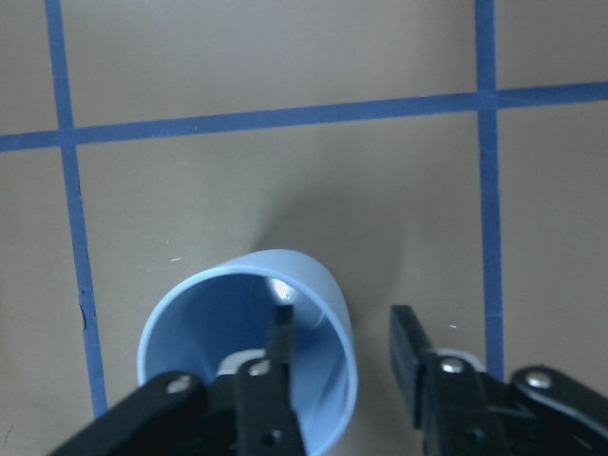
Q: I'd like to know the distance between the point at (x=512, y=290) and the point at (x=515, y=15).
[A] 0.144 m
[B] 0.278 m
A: A
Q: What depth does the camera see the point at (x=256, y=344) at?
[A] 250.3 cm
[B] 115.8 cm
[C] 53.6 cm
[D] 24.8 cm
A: D
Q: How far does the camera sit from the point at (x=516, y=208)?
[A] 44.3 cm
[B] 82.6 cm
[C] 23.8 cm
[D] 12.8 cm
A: C
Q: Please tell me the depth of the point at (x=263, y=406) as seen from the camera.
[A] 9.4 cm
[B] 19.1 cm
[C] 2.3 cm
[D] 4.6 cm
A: A
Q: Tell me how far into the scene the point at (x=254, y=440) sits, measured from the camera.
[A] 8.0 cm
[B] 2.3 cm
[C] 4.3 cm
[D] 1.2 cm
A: A
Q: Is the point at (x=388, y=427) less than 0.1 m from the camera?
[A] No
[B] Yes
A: A
